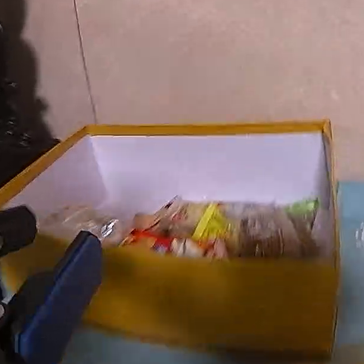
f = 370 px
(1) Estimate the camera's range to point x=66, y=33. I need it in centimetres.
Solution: Around 47.8 centimetres.
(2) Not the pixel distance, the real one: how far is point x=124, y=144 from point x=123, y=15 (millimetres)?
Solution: Around 169 millimetres, point to point.
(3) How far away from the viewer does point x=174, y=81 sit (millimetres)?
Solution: Depth: 460 millimetres.
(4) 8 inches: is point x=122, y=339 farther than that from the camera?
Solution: yes
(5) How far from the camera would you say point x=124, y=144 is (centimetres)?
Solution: 48.7 centimetres or so.
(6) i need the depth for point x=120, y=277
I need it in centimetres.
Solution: About 26.6 centimetres from the camera.
